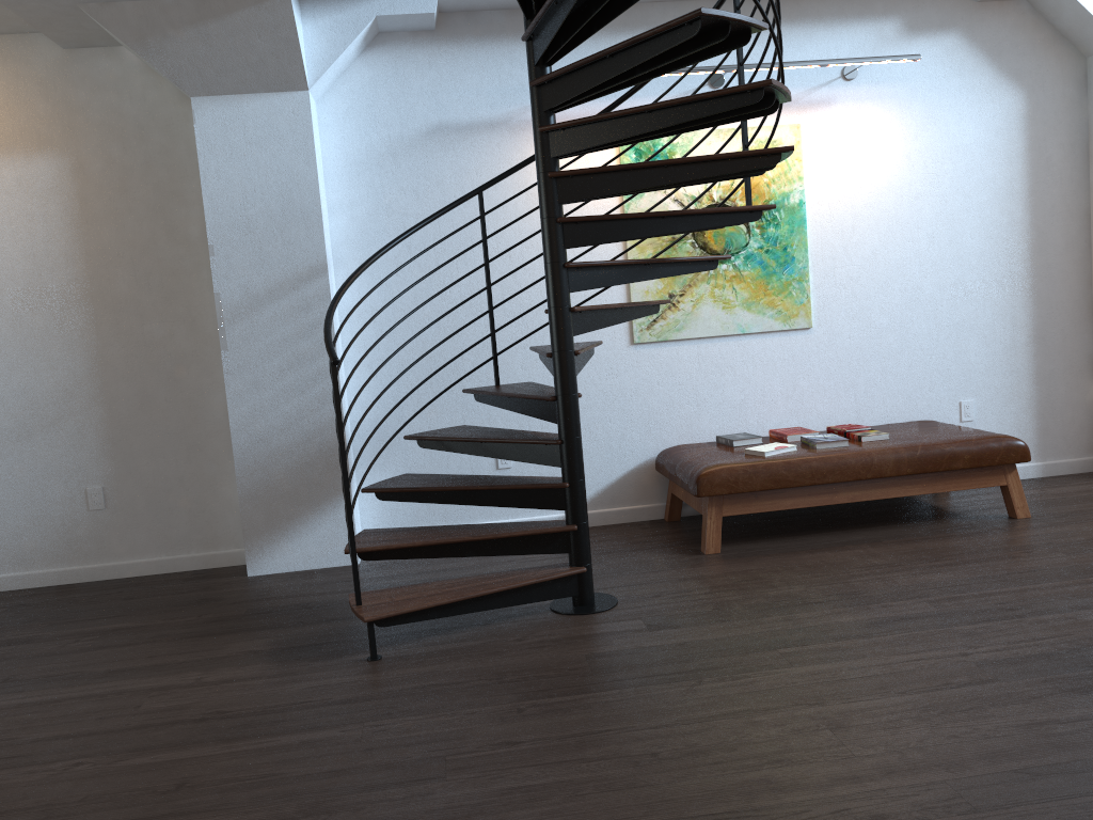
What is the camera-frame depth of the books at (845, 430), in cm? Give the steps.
Opposite edges: (826, 428), (870, 428)
Physical size parallel to the image plane ≈ 25.9 cm
Size in pixels = 870 − 826 = 44 px
Focal length ≈ 950 px
Distance from the camera = focal length × physical size ÷ size in pixels = 950 × 25.9 ÷ 44 = 559.2 cm
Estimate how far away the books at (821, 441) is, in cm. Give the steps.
Opposite edges: (800, 444), (847, 440)
Physical size parallel to the image plane ≈ 25.7 cm
Size in pixels = √((847 − 800)² + (444 − 440)²) = 47 px
Distance from the camera = focal length × physical size ÷ size in pixels = 950 × 25.7 ÷ 47 = 519.5 cm
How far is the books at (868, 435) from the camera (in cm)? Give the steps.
Opposite edges: (848, 437), (889, 433)
Physical size parallel to the image plane ≈ 22.6 cm
Size in pixels = √((889 − 848)² + (437 − 433)²) = 41 px
Distance from the camera = focal length × physical size ÷ size in pixels = 950 × 22.6 ÷ 41 = 523.7 cm
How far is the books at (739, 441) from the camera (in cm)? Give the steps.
Opposite edges: (716, 442), (762, 437)
Physical size parallel to the image plane ≈ 26.9 cm
Size in pixels = √((762 − 716)² + (442 − 437)²) = 46 px
Distance from the camera = focal length × physical size ÷ size in pixels = 950 × 26.9 ÷ 46 = 555.5 cm
